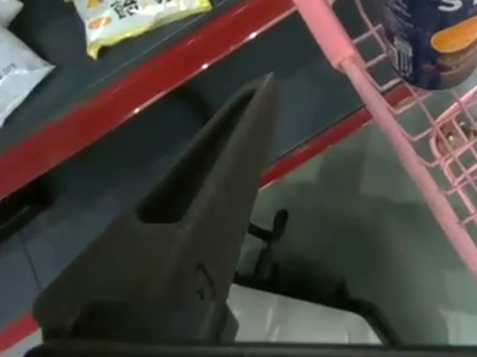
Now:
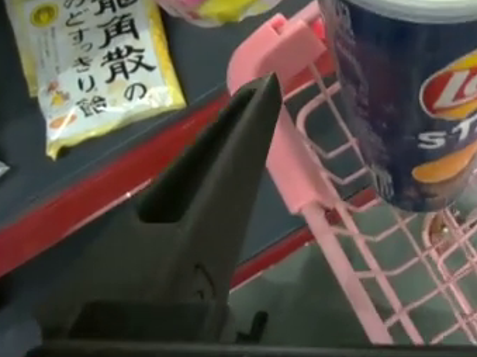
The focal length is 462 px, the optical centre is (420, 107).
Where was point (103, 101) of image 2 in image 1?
[135, 4]
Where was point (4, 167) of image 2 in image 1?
[51, 66]
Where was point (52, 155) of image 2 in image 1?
[93, 54]
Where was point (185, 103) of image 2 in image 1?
[210, 6]
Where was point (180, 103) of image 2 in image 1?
[207, 6]
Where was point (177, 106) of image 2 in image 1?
[204, 8]
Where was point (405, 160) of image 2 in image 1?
[426, 27]
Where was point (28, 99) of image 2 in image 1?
[63, 2]
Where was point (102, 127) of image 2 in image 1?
[135, 28]
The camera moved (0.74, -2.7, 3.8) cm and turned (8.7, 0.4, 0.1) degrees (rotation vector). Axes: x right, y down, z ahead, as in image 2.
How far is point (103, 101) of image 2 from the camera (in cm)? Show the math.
Same point in image 1: (135, 4)
Lens distortion: small
Corrected for the turn = (135, 4) rotated by (-8.7, -0.4, -0.1) degrees = (137, 76)
Shift in x = 137 - 103 = 34 px
Pixels from centre = 137 - 420 = -283 px
Depth = (focal length * move right - pixels from centre * move ahead) / shift = (462 * 0.74 - (-283) * 3.8) / 34 = (341.88 - (-1075.4)) / 34 = 1417.28 / 34 = 41.7 cm
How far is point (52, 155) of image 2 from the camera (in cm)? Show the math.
Same point in image 1: (93, 54)
Lens distortion: small
Corrected for the turn = (93, 54) rotated by (-8.7, -0.4, -0.1) degrees = (90, 125)
Shift in x = 90 - 52 = 38 px
Pixels from centre = 90 - 420 = -330 px
Depth = (focal length * move right - pixels from centre * move ahead) / shift = (462 * 0.74 - (-330) * 3.8) / 38 = (341.88 - (-1254)) / 38 = 1595.88 / 38 = 42.0 cm
